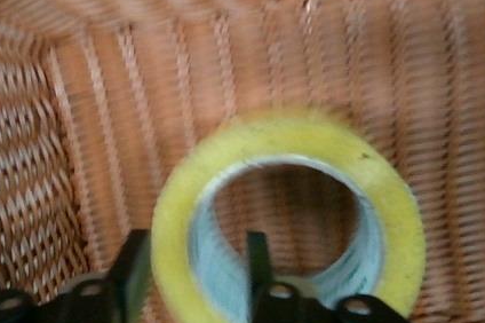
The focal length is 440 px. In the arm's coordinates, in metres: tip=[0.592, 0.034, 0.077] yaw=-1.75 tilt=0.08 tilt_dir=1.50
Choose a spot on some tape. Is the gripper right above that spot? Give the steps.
Tape: pixel (201, 277)
Spot straight below the gripper: (208, 231)
Gap right in the picture ≈ -0.001 m
Gap up in the picture ≈ -0.014 m
Picture right, in the arm's axes = (cos(yaw), sin(yaw)) = (cos(-1.75), sin(-1.75)) = (-0.178, -0.984)
Picture up, in the arm's axes = (-sin(yaw), cos(yaw)) = (0.984, -0.178)
Move = gap right × picture right + gap up × picture up = -0.001 × (-0.178, -0.984) + (-0.014) × (0.984, -0.178) = (-0.014, 0.003) m
New position = tip + move = (0.592, 0.034) + (-0.014, 0.003) = (0.578, 0.037) m
Length of the move = √((-0.014)² + 0.003²) = 0.014 m
Lined up (within 0.02 m)? 0.014 < 0.02, so yes
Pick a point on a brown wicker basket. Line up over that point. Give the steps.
Brown wicker basket: pixel (407, 2)
Spot straight below the gripper: (208, 231)
Gap right in the picture ≈ 0.098 m
Gap up in the picture ≈ 0.105 m
Picture right, in the arm's axes = (cos(yaw), sin(yaw)) = (cos(-1.75), sin(-1.75)) = (-0.178, -0.984)
Picture up, in the arm's axes = (-sin(yaw), cos(yaw)) = (0.984, -0.178)
Move = gap right × picture right + gap up × picture up = 0.098 × (-0.178, -0.984) + 0.105 × (0.984, -0.178) = (0.086, -0.115) m
New position = tip + move = (0.592, 0.034) + (0.086, -0.115) = (0.678, -0.081) m
Length of the move = √(0.086² + (-0.115)²) = 0.144 m
Lined up already (within 0.02 m)? 0.144 ≥ 0.02, so no
